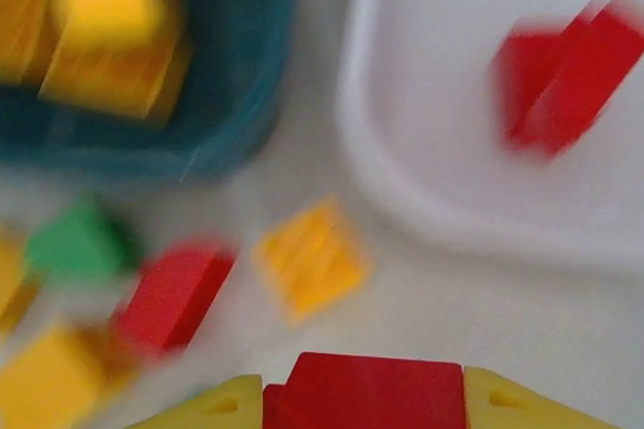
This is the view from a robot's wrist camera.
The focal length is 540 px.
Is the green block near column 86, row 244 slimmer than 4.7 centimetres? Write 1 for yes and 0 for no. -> 1
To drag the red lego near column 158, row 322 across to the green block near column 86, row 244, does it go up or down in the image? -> up
